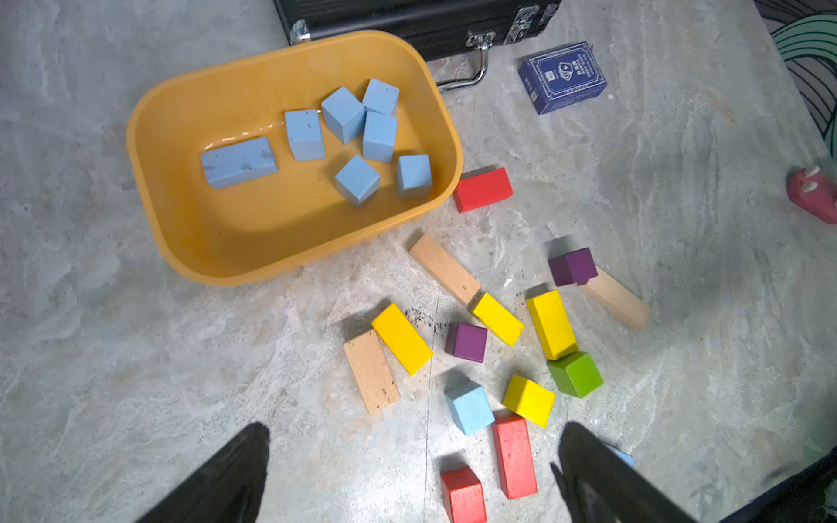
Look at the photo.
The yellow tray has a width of 16.9 centimetres.
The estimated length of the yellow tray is 24.5 centimetres.
